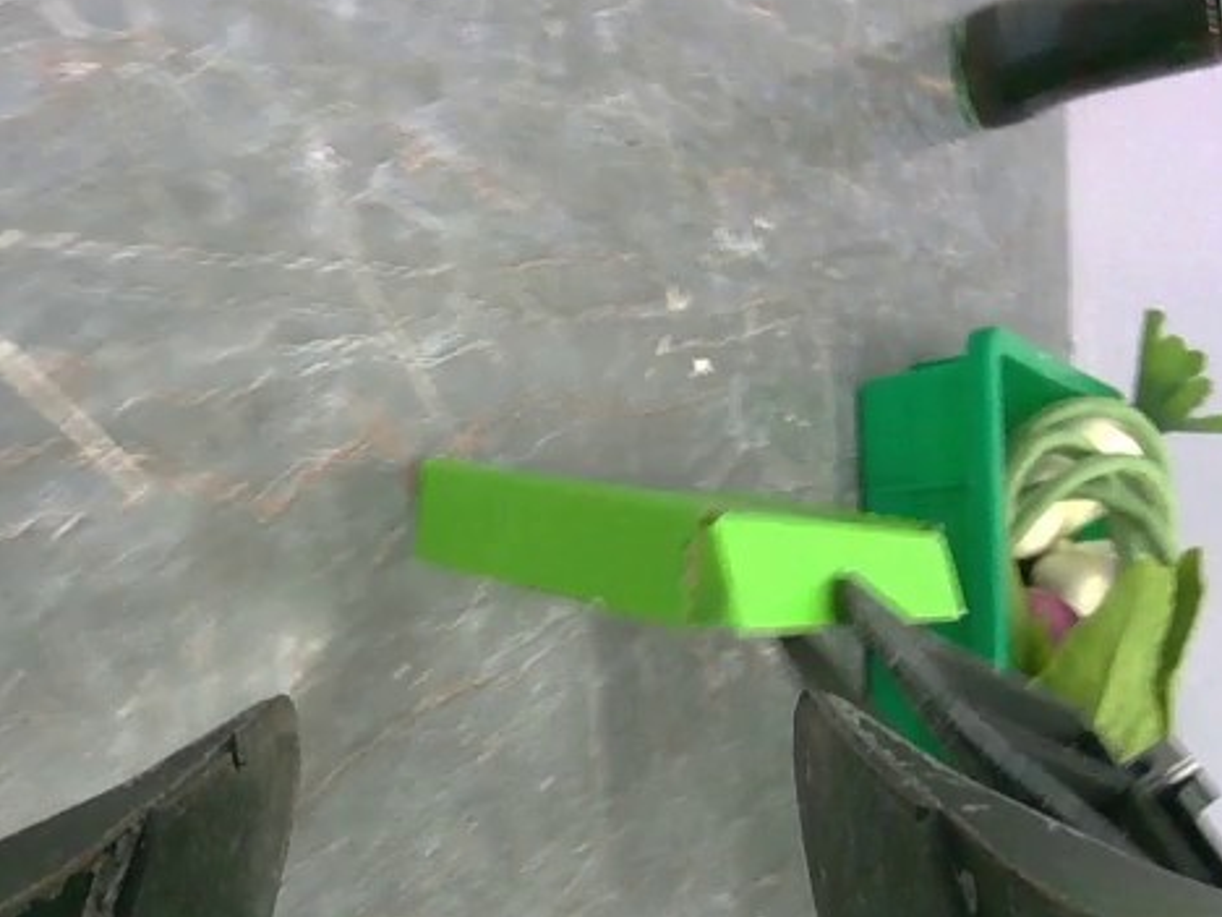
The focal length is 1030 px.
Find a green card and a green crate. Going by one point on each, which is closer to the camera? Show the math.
Green card: pixel (711, 560), depth ≈ 19.9 cm
Green crate: pixel (938, 421), depth ≈ 41.8 cm
Comparison: 19.9 < 41.8
Answer: green card
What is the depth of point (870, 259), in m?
0.464
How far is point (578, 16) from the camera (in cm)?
30.5
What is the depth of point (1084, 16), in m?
0.511
